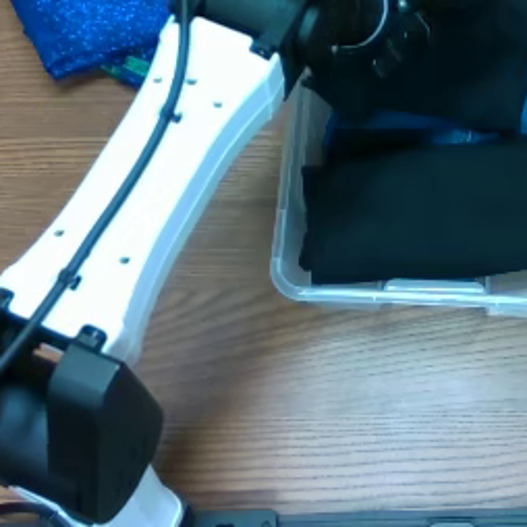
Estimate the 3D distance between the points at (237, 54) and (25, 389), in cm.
19.5
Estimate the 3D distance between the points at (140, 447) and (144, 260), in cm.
10.3
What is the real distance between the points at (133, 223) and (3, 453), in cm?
12.9
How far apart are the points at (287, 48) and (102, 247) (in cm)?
14.5
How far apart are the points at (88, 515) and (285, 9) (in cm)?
26.9
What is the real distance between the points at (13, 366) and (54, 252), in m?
0.080
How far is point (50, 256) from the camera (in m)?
0.435
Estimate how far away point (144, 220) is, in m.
0.447
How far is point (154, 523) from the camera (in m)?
0.642
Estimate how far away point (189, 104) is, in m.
0.475
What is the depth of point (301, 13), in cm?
51.2
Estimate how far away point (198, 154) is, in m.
0.468
